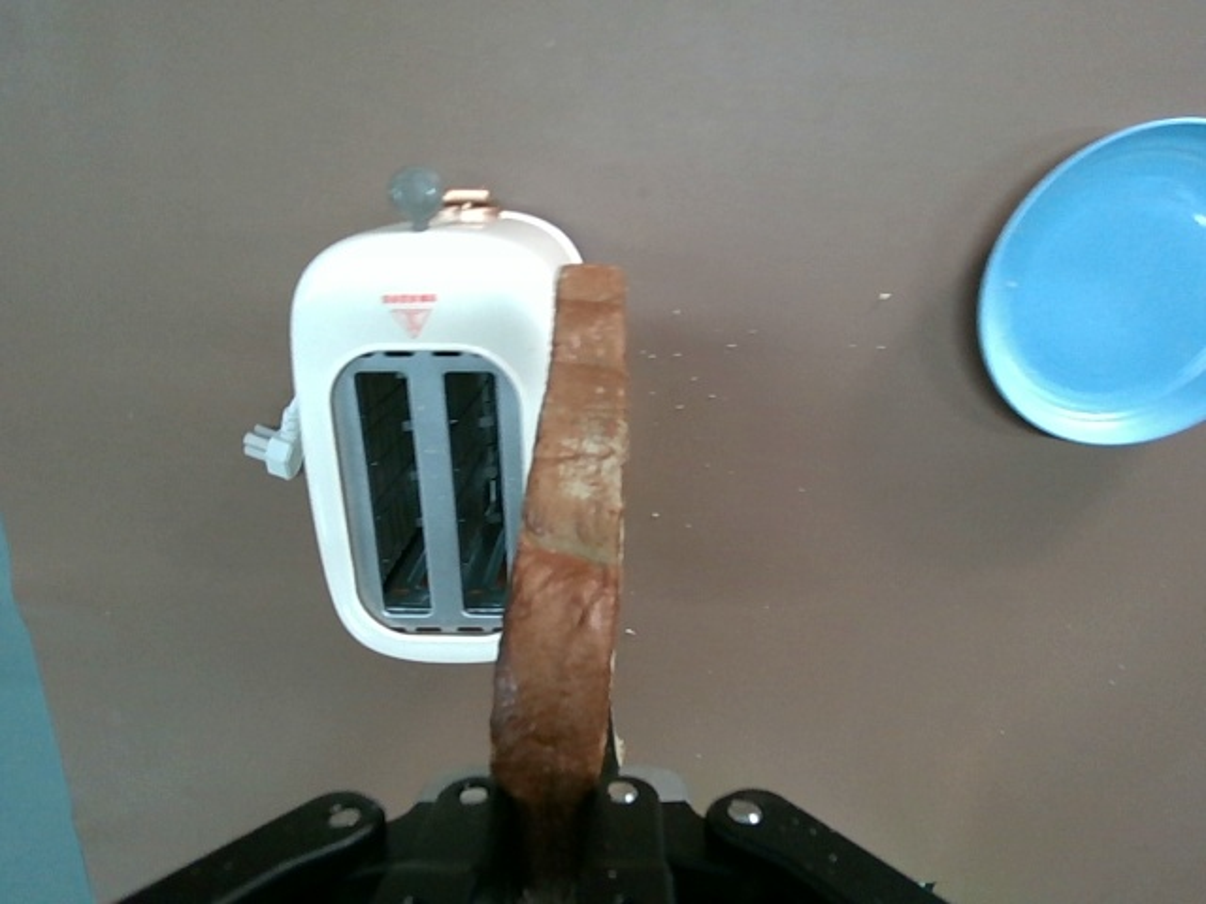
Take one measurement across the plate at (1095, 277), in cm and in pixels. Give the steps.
Actual span ≈ 18.6 cm
Opposite edges: (1091, 145), (1091, 443)
Span in pixels = 443 - 145 = 298 px
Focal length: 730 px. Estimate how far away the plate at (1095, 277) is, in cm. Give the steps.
Distance from the camera = focal length × actual span / span in pixels = 730 × 18.6 / 298 = 45.6 cm
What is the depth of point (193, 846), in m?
0.65
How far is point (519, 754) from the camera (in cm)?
11.4
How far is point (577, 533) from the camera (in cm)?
12.5
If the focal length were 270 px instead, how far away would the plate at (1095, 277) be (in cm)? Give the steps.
Distance from the camera = focal length × actual span / span in pixels = 270 × 18.6 / 298 = 16.9 cm
